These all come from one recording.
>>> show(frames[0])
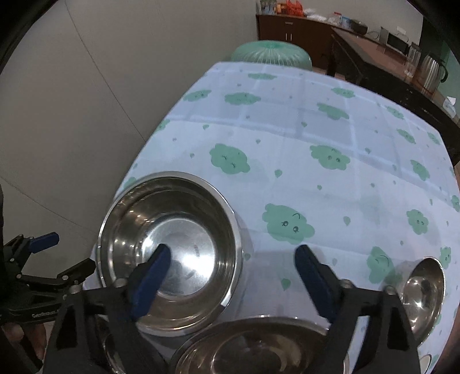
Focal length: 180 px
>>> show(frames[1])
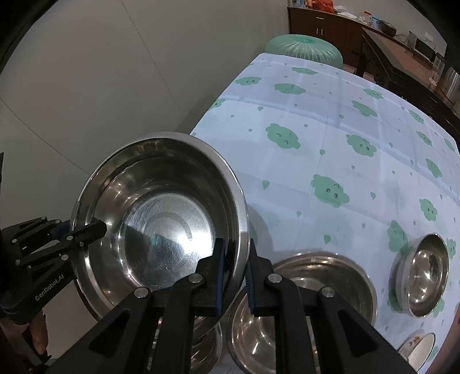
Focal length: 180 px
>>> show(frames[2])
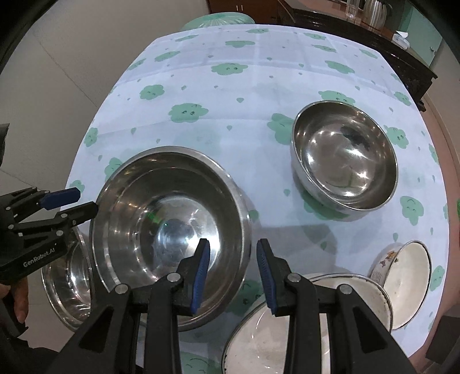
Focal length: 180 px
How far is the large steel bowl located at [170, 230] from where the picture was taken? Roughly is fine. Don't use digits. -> Eight inches.
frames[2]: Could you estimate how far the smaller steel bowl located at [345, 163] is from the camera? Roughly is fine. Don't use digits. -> Seven inches.
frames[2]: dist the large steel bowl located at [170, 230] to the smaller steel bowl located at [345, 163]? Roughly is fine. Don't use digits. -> Nine inches.
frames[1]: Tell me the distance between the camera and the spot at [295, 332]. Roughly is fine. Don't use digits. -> Two inches.
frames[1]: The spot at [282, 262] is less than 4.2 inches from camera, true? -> No.
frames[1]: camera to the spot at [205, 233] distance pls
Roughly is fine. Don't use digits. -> Six inches.
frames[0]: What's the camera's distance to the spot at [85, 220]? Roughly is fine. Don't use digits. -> Sixteen inches.
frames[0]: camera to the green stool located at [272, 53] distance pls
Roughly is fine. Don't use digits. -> Thirty inches.
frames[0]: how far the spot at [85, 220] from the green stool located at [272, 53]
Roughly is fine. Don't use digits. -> Forty-seven inches.
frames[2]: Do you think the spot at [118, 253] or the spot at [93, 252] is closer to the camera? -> The spot at [93, 252].
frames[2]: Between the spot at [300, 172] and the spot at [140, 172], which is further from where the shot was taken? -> The spot at [140, 172].
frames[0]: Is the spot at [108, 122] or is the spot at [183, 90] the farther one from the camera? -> The spot at [183, 90].
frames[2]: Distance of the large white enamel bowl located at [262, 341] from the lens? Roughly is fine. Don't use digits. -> Six inches.
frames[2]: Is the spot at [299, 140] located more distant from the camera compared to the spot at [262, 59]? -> No.
